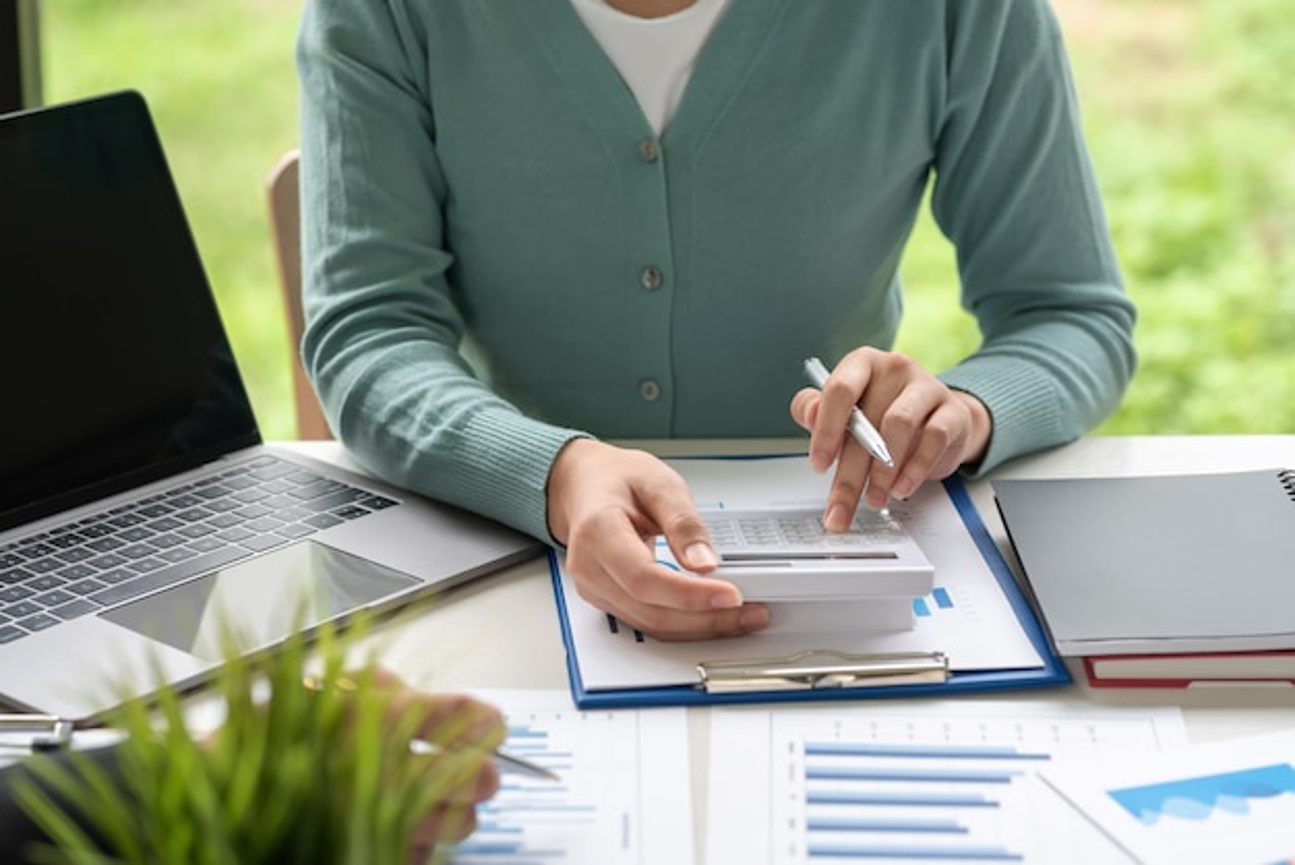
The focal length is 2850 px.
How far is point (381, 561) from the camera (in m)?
1.40
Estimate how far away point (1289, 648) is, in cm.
129.5
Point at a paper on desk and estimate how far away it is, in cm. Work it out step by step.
Pixel: (824, 623)
Opposite edges: (567, 607), (998, 582)
Apparent size = √((998 - 567)² + (607 - 582)²) = 432 px
Actual size ≈ 20.3 cm
Distance from the camera = focal length · actual size / apparent size = 2850 · 20.3 / 432 = 133.9 cm
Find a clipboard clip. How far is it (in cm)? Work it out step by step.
Pixel: (824, 671)
Opposite edges: (698, 675), (948, 667)
Apparent size = √((948 - 698)² + (675 - 667)²) = 250 px
Actual size ≈ 11.4 cm
Distance from the camera = focal length · actual size / apparent size = 2850 · 11.4 / 250 = 130.0 cm
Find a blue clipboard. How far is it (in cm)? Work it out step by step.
Pixel: (871, 692)
Opposite edges: (574, 683), (1041, 625)
Apparent size = √((1041 - 574)² + (683 - 625)²) = 471 px
Actual size ≈ 21.4 cm
Distance from the camera = focal length · actual size / apparent size = 2850 · 21.4 / 471 = 129.5 cm
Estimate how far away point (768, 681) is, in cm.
128.8
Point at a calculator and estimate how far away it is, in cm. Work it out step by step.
Pixel: (818, 555)
Opposite edges: (716, 547), (934, 568)
Apparent size = √((934 - 716)² + (568 - 547)²) = 219 px
Actual size ≈ 10.2 cm
Distance from the camera = focal length · actual size / apparent size = 2850 · 10.2 / 219 = 132.7 cm
